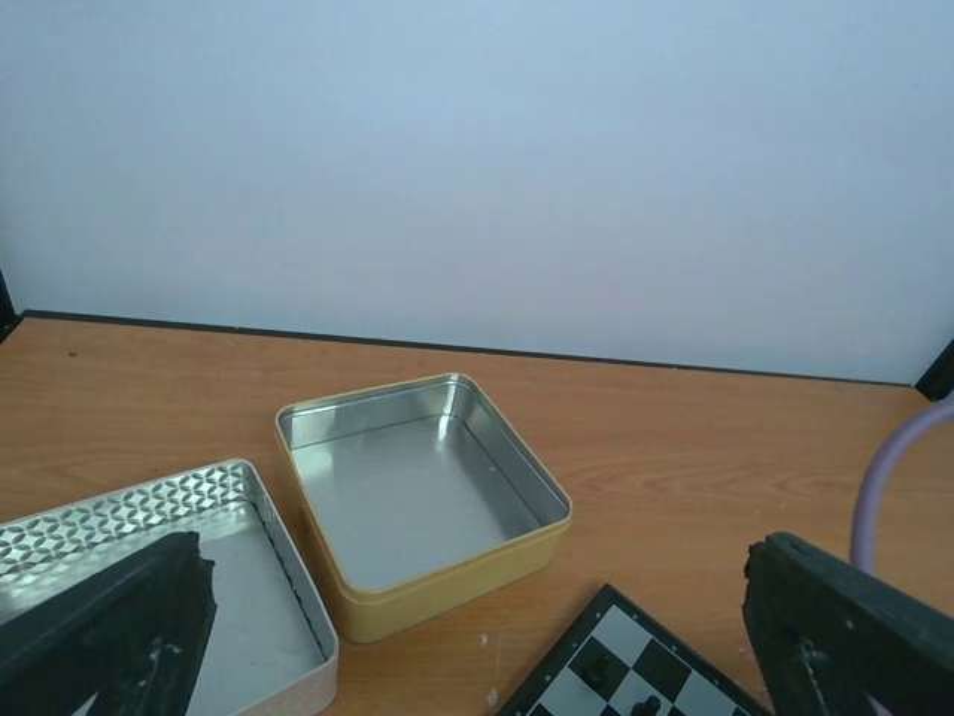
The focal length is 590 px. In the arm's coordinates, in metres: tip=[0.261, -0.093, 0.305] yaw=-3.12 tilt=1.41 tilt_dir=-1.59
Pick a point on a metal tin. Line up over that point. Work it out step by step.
Metal tin: at (433, 507)
Where the gripper would land: below the image
Error right in the image ≈ 0.021 m
Error up in the image ≈ 0.270 m
Image right, in the arm's axes = (cos(yaw), sin(yaw)) = (cos(-3.12), sin(-3.12)) = (-1.000, -0.022)
Image up, in the arm's axes = (-sin(yaw), cos(yaw)) = (0.022, -1.000)
Move = error right × image right + error up × image up = 0.021 × (-1.000, -0.022) + 0.270 × (0.022, -1.000) = (-0.015, -0.270) m
Target = tip + move = (0.261, -0.093) + (-0.015, -0.270) = (0.246, -0.363) m
Length of the move = √((-0.015)² + (-0.270)²) = 0.270 m
Lined up already (within 0.02 m)? 0.270 ≥ 0.02, so no
